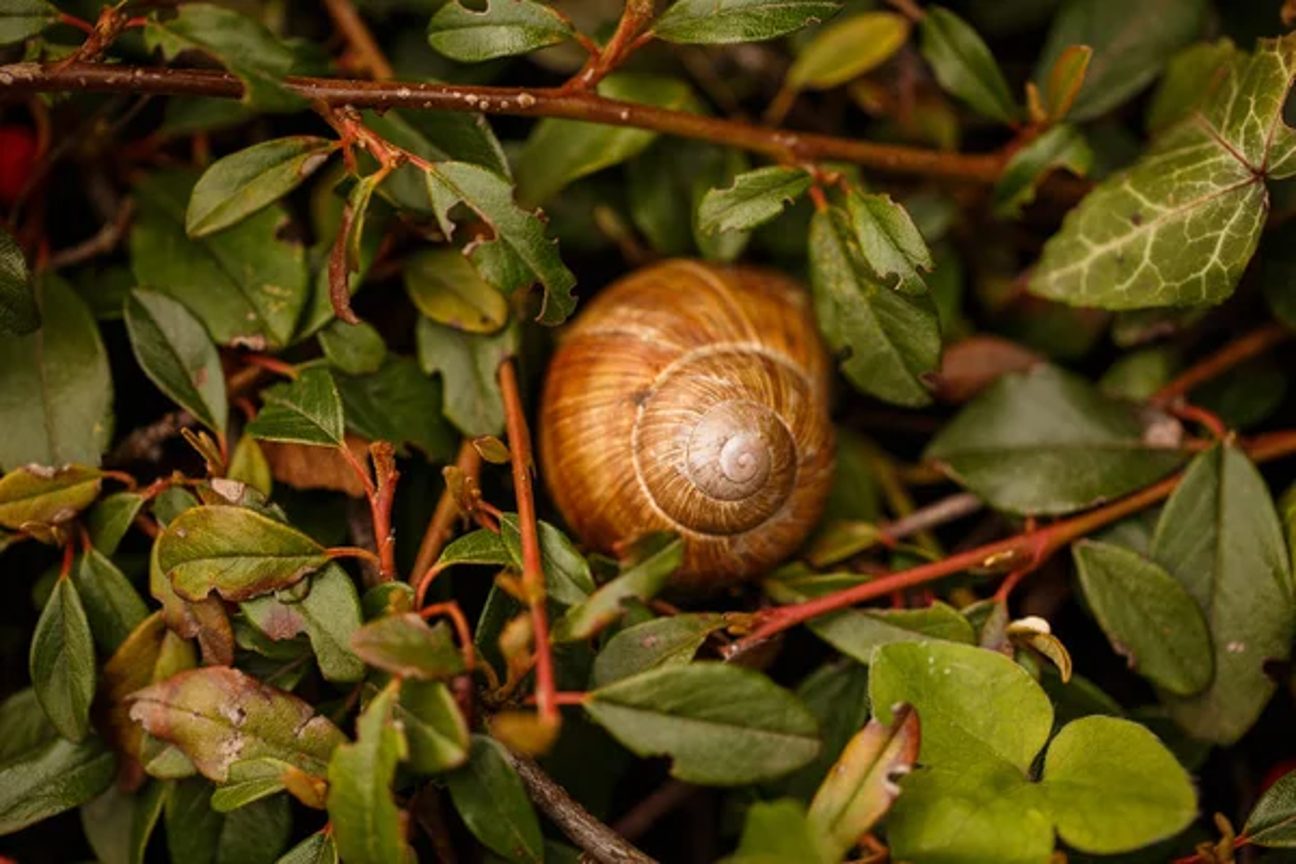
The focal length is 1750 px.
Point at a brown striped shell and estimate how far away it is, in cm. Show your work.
Position in the image: (692, 417)
Opposite edges: (675, 262), (713, 586)
Size in pixels = sqrt((713 - 675)**2 + (586 - 262)**2) = 326 px
Actual size ~ 3.8 cm
Distance from the camera = focal length * actual size / size in pixels = 1750 * 3.8 / 326 = 20.4 cm
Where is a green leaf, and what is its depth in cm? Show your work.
Position in the image: (1230, 588)
Opposite edges: (1221, 448), (1238, 737)
Size in pixels = sqrt((1238 - 1221)**2 + (737 - 448)**2) = 289 px
Actual size ~ 3.3 cm
Distance from the camera = focal length * actual size / size in pixels = 1750 * 3.3 / 289 = 20.0 cm
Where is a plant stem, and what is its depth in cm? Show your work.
Position in the image: (530, 536)
Opposite edges: (508, 359), (551, 722)
Size in pixels = sqrt((551 - 508)**2 + (722 - 359)**2) = 366 px
Actual size ~ 4.0 cm
Distance from the camera = focal length * actual size / size in pixels = 1750 * 4.0 / 366 = 19.1 cm
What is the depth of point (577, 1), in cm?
22.5
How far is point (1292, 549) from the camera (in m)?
0.200
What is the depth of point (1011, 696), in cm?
18.3
